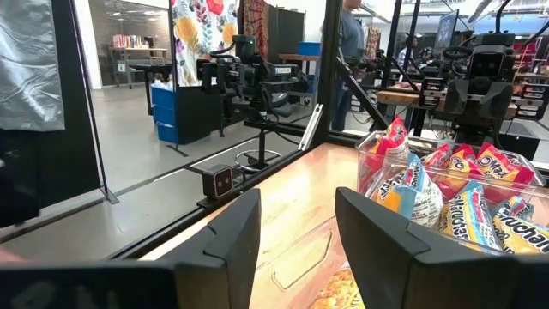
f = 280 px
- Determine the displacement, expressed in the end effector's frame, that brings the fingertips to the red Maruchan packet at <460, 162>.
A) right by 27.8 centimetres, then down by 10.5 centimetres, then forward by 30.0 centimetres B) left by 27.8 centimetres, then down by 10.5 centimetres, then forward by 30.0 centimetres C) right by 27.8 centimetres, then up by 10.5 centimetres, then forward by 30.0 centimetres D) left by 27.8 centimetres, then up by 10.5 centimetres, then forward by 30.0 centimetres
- A
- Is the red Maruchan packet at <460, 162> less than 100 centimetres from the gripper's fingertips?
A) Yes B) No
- A
